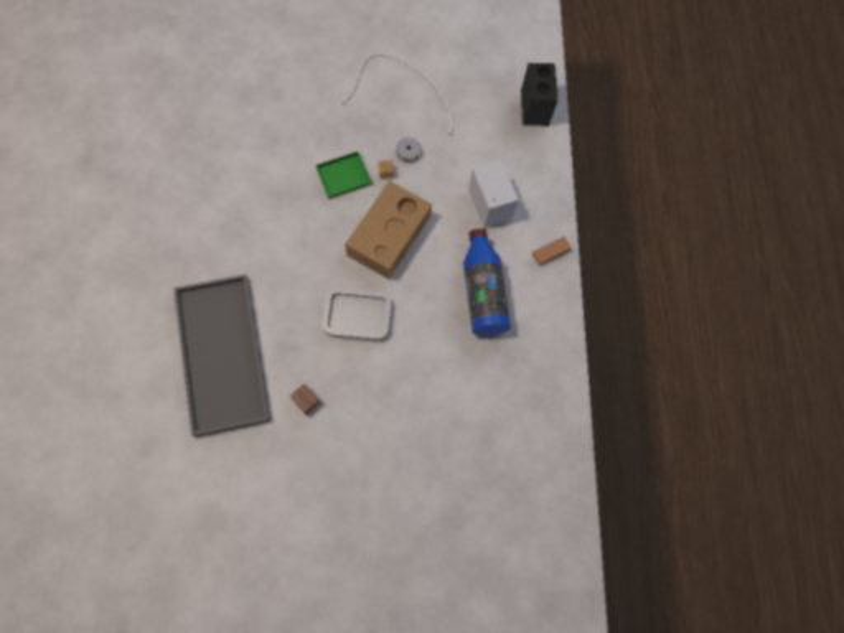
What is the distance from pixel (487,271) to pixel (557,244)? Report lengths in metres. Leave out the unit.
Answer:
0.149
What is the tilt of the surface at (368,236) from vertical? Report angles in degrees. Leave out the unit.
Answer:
90
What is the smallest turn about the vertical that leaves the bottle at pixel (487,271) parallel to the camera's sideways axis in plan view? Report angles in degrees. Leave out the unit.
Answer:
84
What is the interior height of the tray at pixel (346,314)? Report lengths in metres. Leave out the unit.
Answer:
0.012
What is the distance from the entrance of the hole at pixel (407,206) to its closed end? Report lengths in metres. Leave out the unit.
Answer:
0.015
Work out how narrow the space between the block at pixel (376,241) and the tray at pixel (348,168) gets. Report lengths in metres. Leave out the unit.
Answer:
0.033
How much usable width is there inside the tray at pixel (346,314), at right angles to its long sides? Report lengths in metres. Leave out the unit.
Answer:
0.061
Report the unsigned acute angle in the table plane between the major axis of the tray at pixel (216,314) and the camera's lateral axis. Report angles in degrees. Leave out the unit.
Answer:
77
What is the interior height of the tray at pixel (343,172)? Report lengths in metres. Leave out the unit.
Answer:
0.012
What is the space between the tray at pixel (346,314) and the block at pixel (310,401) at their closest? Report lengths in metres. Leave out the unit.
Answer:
0.086
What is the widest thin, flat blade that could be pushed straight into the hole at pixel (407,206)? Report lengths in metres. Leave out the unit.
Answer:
0.033
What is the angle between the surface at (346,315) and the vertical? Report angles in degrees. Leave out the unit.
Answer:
90
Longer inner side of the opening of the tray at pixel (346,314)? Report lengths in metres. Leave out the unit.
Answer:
0.087
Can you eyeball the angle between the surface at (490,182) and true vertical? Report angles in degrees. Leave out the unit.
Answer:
89
